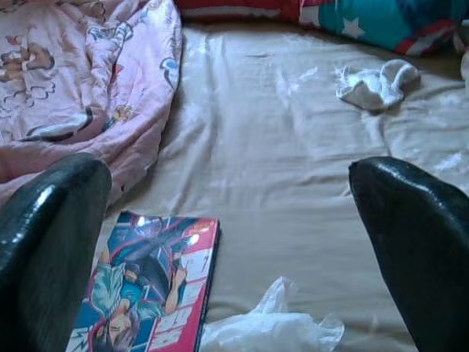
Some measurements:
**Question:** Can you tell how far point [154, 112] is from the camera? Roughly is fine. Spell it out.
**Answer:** sixty-eight centimetres

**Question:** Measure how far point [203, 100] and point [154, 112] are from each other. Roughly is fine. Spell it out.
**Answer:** fifteen centimetres

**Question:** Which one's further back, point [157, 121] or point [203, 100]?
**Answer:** point [203, 100]

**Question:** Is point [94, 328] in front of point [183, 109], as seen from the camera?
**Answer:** yes

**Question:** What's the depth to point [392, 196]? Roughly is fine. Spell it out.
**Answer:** eight centimetres

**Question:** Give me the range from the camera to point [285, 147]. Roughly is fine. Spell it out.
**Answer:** sixty-eight centimetres

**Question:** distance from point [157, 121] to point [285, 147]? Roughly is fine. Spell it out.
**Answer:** twenty-four centimetres

